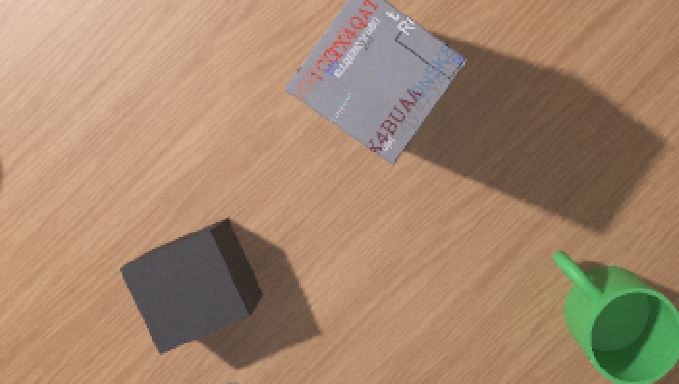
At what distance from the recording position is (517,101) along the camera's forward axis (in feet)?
2.037

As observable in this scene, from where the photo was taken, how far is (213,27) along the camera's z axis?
0.630m

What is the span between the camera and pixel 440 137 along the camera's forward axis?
2.058 ft

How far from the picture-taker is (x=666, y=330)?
1.917 feet

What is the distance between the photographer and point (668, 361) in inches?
22.14

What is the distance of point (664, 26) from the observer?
60.8 centimetres
